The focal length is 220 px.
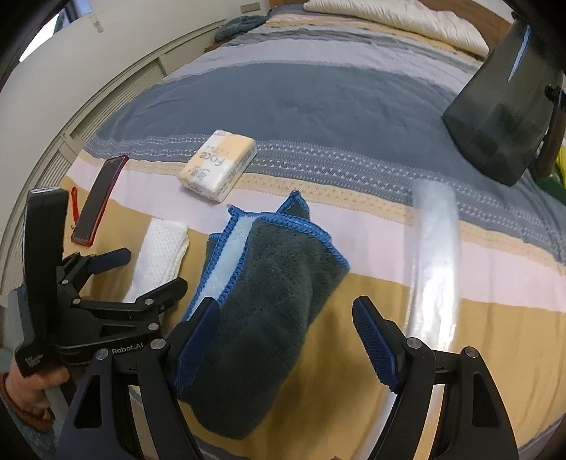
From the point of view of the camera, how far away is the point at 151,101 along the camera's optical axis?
15.82 inches

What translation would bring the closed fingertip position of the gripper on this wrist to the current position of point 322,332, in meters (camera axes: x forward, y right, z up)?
(0.020, 0.025, -0.027)

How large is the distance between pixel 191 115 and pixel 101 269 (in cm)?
29.4

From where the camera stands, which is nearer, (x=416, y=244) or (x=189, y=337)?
(x=189, y=337)

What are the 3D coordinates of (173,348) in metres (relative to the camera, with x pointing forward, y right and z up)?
(0.070, -0.043, -0.040)

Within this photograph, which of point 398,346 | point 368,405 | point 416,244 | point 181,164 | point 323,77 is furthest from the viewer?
point 323,77

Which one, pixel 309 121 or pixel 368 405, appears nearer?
pixel 368 405

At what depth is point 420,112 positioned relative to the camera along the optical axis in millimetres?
245

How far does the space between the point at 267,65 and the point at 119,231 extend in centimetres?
45.1

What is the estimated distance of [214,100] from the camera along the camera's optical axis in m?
0.321

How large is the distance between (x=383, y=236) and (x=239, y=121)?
0.809 ft

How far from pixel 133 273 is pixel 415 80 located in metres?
0.564

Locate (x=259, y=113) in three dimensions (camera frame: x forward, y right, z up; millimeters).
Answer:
(276, -39, 190)

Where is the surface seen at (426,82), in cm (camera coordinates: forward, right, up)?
(28.8, 28.7, 33.2)

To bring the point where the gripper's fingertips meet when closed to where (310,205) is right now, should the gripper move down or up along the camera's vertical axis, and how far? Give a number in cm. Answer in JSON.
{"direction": "up", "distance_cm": 7.2}

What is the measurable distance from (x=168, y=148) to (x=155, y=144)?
4.5 cm

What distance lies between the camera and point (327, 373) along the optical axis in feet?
0.444

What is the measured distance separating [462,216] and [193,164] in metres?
0.283

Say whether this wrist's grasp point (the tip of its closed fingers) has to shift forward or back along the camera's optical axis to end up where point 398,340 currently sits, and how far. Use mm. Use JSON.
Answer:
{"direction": "back", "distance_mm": 55}

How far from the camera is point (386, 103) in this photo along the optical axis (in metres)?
0.259

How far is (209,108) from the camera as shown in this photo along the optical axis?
309 millimetres

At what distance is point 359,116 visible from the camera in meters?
0.250

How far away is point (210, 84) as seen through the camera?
0.365 meters

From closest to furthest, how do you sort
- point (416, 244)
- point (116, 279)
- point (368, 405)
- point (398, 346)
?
point (398, 346) < point (368, 405) < point (416, 244) < point (116, 279)

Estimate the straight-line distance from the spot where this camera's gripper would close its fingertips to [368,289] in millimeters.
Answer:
67

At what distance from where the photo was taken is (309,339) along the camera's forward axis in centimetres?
14.8
